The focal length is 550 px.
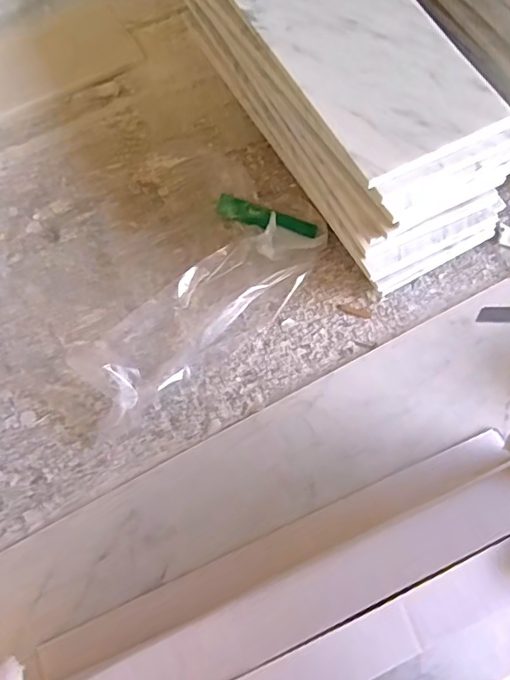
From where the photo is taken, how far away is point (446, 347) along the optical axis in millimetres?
560

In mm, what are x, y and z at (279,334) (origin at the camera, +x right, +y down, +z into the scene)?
(27, -6, 587)

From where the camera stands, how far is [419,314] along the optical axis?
1.933 feet

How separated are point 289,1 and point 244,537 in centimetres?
51.9

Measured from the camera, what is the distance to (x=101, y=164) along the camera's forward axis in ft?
2.243

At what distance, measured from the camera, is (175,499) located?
52.8 centimetres

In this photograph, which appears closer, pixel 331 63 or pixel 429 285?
pixel 331 63

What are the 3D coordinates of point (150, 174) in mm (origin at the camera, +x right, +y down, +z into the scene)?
(-125, -201, 673)

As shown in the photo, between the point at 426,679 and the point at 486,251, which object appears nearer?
the point at 426,679

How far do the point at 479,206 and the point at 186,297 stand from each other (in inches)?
12.53

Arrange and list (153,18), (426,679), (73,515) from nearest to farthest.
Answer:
1. (426,679)
2. (73,515)
3. (153,18)

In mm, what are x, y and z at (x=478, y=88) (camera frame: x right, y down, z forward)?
(203, -228, 485)

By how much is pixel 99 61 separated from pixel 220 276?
1.242ft

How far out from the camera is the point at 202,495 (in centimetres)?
53.0

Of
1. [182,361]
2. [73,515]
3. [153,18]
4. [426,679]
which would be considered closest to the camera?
[426,679]

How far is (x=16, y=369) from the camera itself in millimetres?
589

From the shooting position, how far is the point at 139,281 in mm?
617

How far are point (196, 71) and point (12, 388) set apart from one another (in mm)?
459

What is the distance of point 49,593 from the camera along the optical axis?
0.494m

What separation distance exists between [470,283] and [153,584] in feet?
1.453

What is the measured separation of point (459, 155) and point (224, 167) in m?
0.263

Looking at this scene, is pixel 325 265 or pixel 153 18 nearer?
pixel 325 265

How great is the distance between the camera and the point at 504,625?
1.534ft
